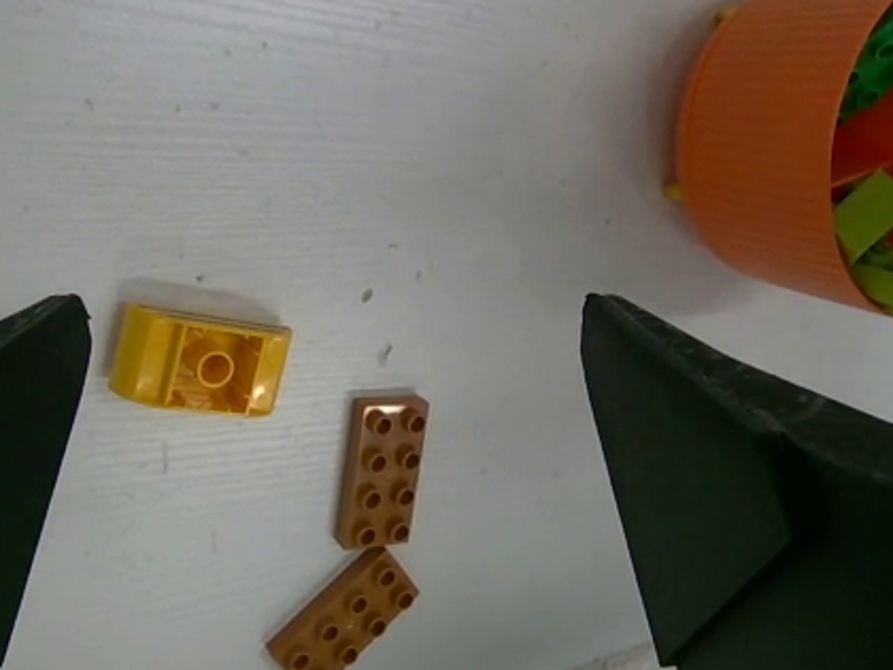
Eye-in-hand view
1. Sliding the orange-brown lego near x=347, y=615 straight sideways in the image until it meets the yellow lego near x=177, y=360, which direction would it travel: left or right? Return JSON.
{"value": "left"}
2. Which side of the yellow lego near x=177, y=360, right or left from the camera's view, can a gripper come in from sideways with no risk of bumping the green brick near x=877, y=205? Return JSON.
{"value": "left"}
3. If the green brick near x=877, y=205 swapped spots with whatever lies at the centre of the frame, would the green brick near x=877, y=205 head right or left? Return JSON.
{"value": "left"}
